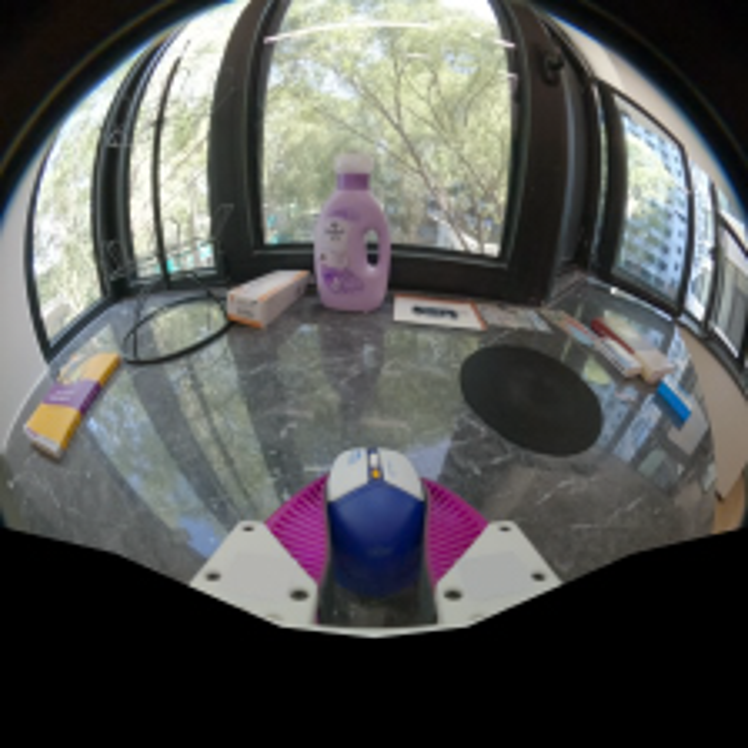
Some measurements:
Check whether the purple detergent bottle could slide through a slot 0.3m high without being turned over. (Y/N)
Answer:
Y
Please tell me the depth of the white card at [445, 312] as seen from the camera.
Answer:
approximately 0.514m
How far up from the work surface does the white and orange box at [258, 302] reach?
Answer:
approximately 0.054m
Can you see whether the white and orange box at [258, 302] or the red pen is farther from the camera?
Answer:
the red pen
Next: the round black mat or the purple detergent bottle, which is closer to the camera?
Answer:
the round black mat
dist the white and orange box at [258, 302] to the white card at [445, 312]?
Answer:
approximately 0.323m
